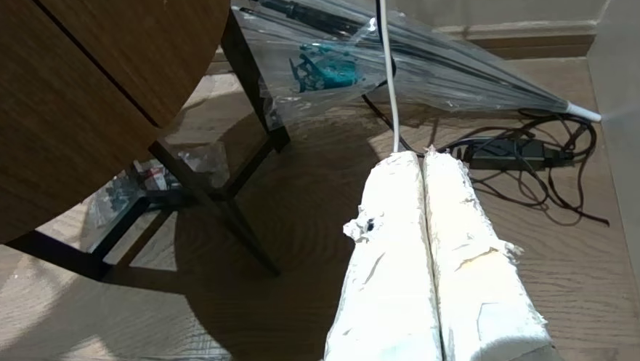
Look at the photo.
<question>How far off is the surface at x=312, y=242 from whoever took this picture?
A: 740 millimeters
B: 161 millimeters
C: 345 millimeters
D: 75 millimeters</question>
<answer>A</answer>
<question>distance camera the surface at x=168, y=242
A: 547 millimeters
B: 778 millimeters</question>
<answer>B</answer>
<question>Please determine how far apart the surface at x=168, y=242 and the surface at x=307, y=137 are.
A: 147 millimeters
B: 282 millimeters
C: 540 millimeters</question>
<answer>B</answer>
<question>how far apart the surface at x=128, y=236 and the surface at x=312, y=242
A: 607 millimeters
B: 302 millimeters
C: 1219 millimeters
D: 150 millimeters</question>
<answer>B</answer>
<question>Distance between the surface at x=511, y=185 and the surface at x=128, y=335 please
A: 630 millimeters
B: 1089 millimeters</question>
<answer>A</answer>
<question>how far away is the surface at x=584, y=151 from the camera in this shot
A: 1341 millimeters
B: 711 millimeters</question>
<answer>B</answer>
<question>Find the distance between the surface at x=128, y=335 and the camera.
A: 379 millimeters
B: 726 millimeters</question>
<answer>B</answer>
